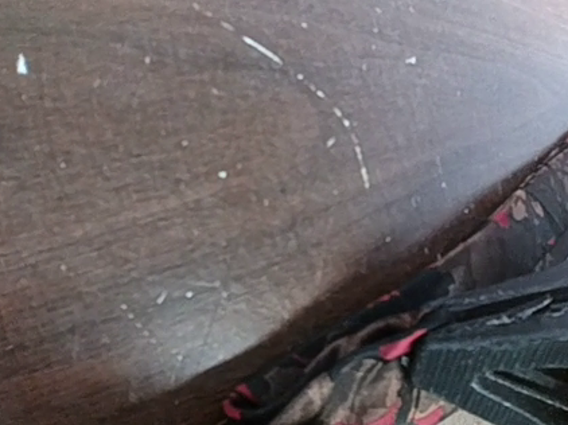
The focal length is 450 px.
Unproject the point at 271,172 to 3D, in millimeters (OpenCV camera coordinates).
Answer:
(-3, -10, 111)

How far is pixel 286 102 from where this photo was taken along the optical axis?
0.382ft

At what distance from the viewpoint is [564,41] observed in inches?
9.74

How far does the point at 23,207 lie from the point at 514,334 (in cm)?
10.5

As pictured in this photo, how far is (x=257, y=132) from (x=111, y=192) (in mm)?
39

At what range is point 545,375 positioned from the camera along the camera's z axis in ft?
0.330

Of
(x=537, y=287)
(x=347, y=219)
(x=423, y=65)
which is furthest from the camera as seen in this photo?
(x=423, y=65)

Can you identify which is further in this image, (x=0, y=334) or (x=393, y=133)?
(x=393, y=133)

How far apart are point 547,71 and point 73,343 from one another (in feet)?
0.849

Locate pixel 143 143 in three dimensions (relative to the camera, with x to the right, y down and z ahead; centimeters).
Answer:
(-3.1, -1.5, 9.5)

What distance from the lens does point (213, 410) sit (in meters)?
0.095

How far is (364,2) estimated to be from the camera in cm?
13.9

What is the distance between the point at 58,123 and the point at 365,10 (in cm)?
10.3

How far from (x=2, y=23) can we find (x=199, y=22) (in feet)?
0.157

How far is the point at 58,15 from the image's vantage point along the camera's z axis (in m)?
0.086

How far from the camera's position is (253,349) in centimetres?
10.2

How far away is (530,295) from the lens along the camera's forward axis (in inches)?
3.82

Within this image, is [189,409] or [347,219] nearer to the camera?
[189,409]

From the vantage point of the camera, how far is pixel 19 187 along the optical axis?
7.9cm

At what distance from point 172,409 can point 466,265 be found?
0.310ft

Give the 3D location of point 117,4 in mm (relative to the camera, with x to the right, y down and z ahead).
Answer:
(-39, -48, 94)

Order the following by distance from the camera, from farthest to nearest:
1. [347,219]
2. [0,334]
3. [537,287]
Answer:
[347,219], [537,287], [0,334]

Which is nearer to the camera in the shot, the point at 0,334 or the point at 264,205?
the point at 0,334
